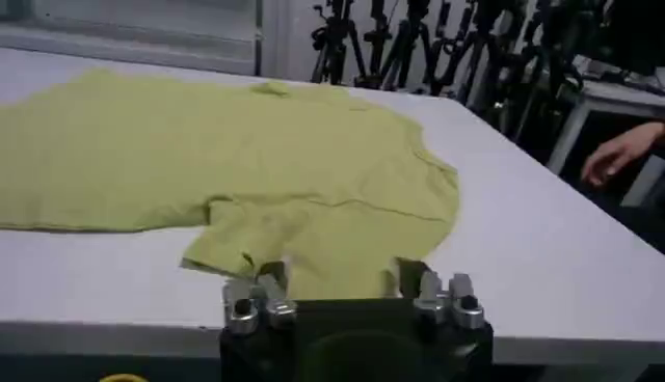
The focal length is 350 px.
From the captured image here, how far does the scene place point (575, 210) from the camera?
33.1 centimetres

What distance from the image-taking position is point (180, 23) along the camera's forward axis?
102.7cm

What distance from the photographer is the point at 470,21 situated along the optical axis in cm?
130.7

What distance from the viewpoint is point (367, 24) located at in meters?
1.45

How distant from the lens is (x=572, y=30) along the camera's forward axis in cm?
114.6

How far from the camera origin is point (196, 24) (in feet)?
3.40

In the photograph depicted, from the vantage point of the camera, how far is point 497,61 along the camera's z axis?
1210 mm
